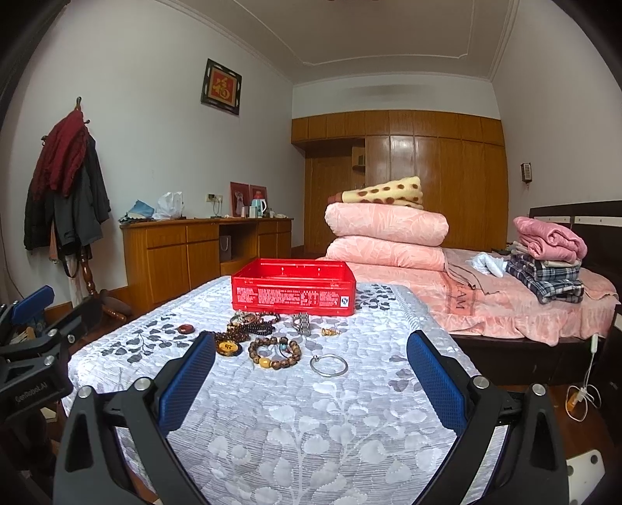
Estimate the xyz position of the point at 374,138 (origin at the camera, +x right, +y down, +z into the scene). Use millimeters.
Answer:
(1012, -2009, 3338)

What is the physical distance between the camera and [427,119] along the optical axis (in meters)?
2.924

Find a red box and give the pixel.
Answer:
[294,286]

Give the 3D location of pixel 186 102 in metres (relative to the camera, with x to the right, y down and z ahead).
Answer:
(-1.317, -1.723, 1.849)

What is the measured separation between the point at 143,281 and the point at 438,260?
6.375 feet

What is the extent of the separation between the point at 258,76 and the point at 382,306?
3.856 metres

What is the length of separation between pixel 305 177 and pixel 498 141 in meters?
3.664

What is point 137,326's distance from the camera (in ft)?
1.090

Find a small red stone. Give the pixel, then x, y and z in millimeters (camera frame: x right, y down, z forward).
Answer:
[186, 328], at (-211, 108, 355)

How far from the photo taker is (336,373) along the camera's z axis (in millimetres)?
270

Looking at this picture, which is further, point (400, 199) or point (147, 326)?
point (400, 199)

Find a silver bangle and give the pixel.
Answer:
(329,364)

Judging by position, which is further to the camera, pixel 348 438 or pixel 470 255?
pixel 470 255

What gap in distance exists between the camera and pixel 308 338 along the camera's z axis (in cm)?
36.5

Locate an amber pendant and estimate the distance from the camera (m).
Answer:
(226, 347), 0.310 m

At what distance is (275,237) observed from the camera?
2977mm

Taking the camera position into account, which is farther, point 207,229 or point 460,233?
point 460,233

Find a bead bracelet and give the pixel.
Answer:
(274, 352)

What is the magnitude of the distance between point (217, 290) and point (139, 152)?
6.305 ft

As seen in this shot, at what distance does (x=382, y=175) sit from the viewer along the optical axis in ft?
11.188

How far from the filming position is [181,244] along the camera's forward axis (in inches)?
66.64

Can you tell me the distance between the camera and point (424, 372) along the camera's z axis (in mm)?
85
